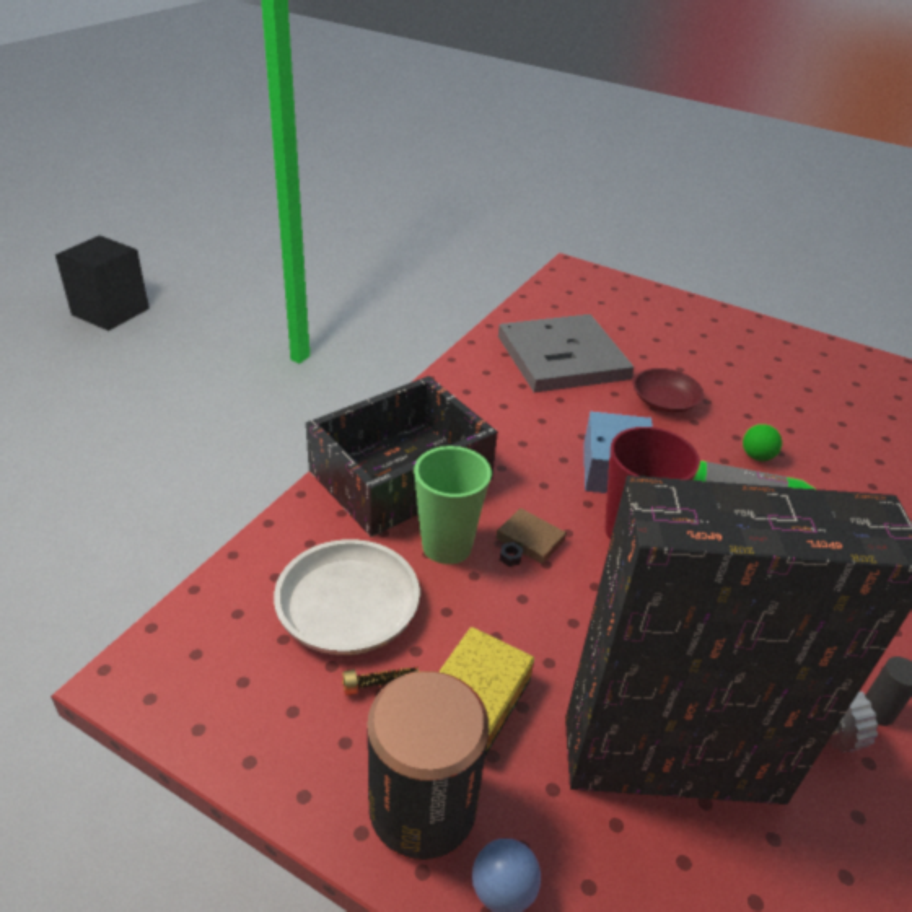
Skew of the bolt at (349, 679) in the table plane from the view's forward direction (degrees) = 76
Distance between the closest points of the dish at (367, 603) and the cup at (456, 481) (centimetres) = 3
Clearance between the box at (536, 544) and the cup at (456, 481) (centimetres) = 2
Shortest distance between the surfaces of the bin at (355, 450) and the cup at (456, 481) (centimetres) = 2
